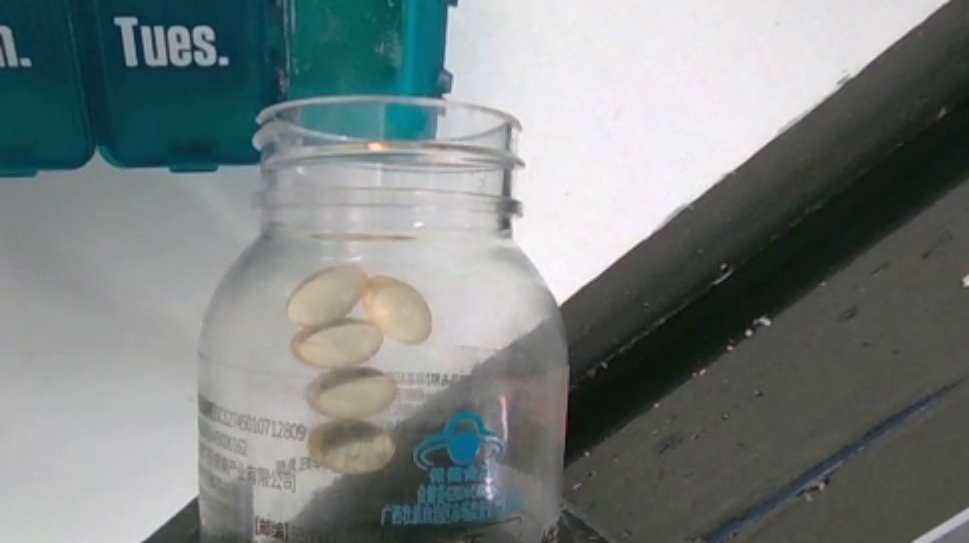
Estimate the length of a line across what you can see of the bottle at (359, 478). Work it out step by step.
Physical size ≈ 4.7 cm
Endpoints: (200, 478), (560, 478)
Size in pixels = 560 − 200 = 360 px
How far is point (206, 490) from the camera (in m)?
0.102
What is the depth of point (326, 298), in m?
0.090
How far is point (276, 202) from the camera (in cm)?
9.7
